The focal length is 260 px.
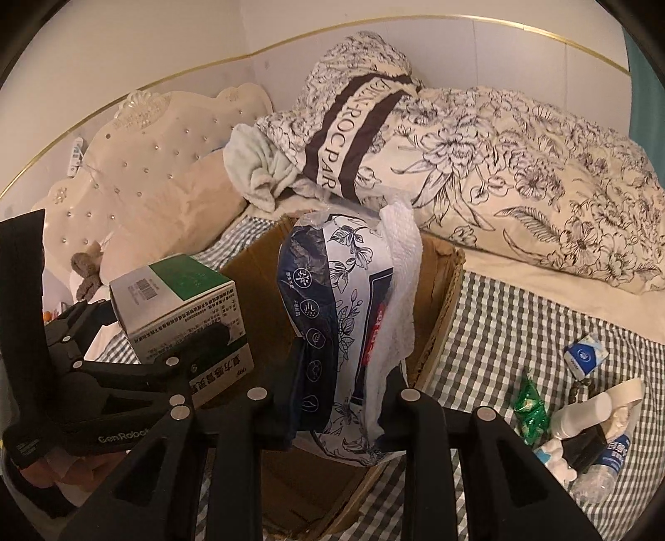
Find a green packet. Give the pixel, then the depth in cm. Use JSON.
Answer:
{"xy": [528, 409], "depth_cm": 19.7}

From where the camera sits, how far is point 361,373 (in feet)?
0.31

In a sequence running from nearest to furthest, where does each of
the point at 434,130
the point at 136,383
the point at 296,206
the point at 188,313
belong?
the point at 136,383
the point at 188,313
the point at 434,130
the point at 296,206

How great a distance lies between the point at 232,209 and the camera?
626 millimetres

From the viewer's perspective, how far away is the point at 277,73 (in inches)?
45.71

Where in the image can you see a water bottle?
(602, 462)

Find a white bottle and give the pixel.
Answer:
(582, 411)

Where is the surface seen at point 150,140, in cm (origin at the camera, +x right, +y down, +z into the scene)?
(-87.9, -67.4, 87.3)

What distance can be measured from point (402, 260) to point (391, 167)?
379 mm

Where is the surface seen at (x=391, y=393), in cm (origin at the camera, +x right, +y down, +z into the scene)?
(2.1, 4.0, 8.3)

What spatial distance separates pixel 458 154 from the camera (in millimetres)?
373

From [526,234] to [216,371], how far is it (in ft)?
1.53

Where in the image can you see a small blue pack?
(586, 354)

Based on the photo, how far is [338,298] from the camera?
9.4cm

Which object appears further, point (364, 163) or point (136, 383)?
point (364, 163)

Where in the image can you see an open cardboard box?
(444,300)

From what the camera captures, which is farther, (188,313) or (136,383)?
(188,313)

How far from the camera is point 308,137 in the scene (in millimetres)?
483

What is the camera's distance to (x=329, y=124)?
449 mm

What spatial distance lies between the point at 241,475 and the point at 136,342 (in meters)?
0.10

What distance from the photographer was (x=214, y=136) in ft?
3.71

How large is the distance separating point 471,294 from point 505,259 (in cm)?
12.3
